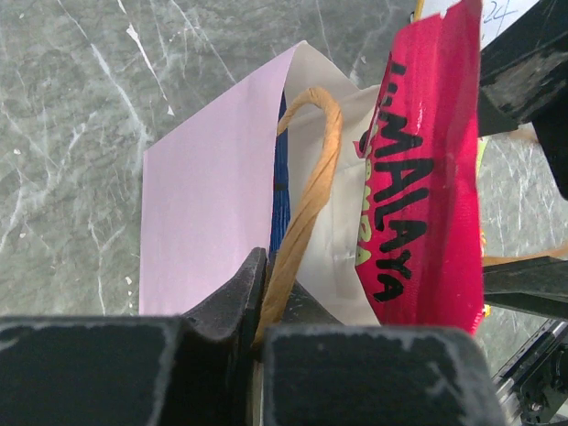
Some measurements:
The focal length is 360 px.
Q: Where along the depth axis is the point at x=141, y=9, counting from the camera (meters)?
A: Its depth is about 0.354 meters.
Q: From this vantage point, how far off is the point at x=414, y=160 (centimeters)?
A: 9.2 centimeters.
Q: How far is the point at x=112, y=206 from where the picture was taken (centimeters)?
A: The depth is 31.7 centimeters.
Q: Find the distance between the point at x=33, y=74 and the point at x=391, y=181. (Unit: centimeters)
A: It comes to 34.3 centimeters.
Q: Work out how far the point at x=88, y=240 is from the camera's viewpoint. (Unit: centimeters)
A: 30.6 centimeters from the camera.
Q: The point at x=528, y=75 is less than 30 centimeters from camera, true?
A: Yep
